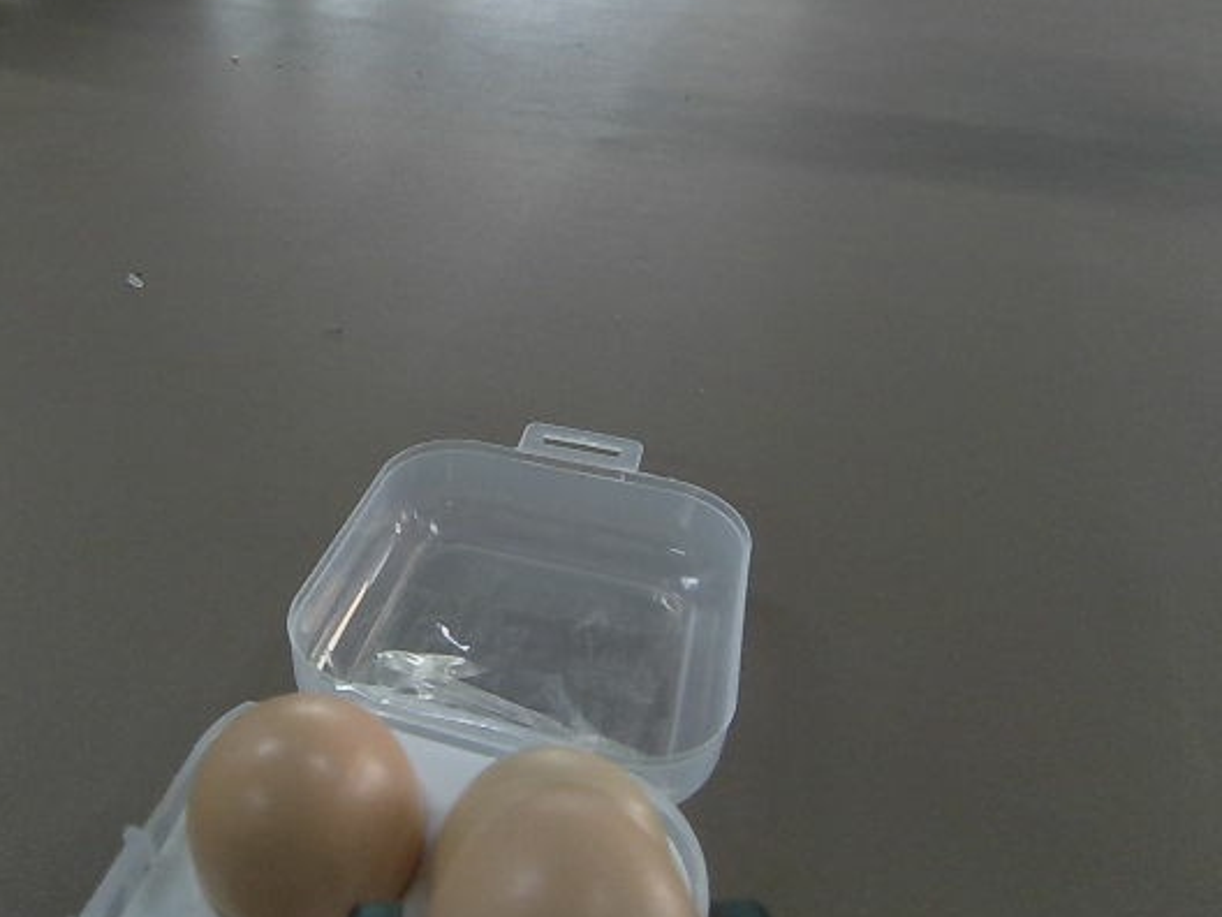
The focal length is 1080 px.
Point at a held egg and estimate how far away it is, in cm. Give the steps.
Position in the image: (563, 844)
Endpoints: (438, 837), (667, 837)
Span in the image = 667 - 438 = 229 px
Physical span ≈ 3.9 cm
Depth = focal length · physical span / span in the image = 1080 · 3.9 / 229 = 18.4 cm
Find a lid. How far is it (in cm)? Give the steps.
Position in the image: (540, 591)
Endpoints: (329, 547), (742, 651)
Span in the image = √((742 - 329)² + (651 - 547)²) = 426 px
Physical span ≈ 10.5 cm
Depth = focal length · physical span / span in the image = 1080 · 10.5 / 426 = 26.6 cm
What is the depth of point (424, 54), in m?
0.69
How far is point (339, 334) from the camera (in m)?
0.41
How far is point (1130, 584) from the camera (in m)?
0.31
